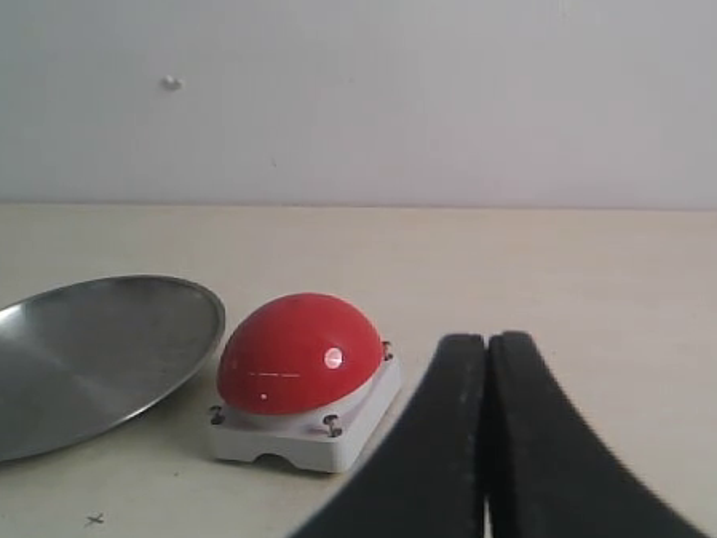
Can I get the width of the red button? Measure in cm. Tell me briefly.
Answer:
Roughly 8.8 cm.
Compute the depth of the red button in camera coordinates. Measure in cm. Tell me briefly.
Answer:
About 42.2 cm from the camera.
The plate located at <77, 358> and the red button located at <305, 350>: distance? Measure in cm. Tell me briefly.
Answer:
roughly 21.6 cm
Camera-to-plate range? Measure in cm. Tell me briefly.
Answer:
Close to 53.8 cm.
